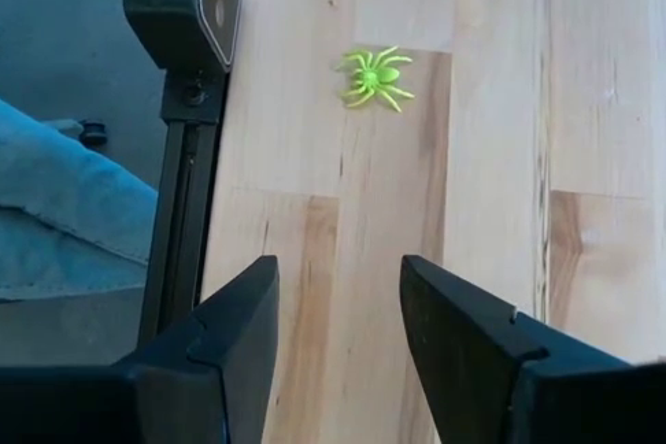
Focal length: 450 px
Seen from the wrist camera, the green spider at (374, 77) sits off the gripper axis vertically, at 0.037 m up.
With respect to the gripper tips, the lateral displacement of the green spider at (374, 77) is 0.018 m right.
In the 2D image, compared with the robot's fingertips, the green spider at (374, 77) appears higher.
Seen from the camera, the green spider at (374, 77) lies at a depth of 0.189 m.
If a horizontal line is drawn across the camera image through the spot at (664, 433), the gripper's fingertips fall above it.
